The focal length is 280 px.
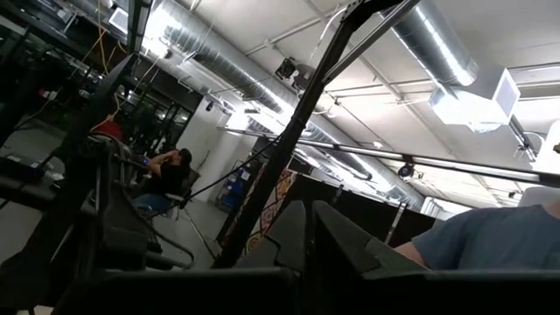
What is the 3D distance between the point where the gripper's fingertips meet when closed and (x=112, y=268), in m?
0.369

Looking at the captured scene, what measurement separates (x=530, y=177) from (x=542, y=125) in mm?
513

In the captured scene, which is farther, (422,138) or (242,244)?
(422,138)

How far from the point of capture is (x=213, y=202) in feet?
18.006

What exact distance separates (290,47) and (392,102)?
4.800 feet

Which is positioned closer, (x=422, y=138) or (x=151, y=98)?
(x=422, y=138)

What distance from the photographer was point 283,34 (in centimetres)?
336.4

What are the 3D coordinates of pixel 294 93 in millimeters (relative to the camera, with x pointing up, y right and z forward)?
(1053, 191, 4440)

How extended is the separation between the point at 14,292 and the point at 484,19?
2763 mm

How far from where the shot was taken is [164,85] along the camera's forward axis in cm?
498.2

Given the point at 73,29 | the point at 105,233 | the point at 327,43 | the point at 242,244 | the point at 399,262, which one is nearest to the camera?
the point at 399,262

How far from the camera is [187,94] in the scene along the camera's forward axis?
5.121 meters

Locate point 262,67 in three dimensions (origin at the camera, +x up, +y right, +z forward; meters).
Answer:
(1.407, -0.293, 4.303)

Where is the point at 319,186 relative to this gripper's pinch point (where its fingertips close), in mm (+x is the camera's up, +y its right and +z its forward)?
(-300, 445, 3334)

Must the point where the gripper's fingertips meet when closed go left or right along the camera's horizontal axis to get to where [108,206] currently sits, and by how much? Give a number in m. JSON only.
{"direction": "left", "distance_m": 0.250}

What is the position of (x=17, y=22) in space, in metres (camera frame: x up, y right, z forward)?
(2.108, -4.044, 4.299)

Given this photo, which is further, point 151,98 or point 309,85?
point 151,98

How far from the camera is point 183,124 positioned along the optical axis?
5044 mm

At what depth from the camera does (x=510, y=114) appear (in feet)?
7.086

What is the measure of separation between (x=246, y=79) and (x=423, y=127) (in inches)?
102.70

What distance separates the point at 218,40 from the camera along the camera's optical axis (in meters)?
3.988

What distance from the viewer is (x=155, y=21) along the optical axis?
3.836 m

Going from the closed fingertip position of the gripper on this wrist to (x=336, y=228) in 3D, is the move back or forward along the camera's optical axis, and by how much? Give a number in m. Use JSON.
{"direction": "back", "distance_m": 0.029}

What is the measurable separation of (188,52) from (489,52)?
3.576m

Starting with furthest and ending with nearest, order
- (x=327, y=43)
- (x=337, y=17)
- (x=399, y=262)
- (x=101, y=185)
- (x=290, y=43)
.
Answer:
(x=290, y=43), (x=327, y=43), (x=337, y=17), (x=101, y=185), (x=399, y=262)

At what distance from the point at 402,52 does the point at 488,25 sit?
0.780 metres

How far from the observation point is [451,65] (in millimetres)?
1988
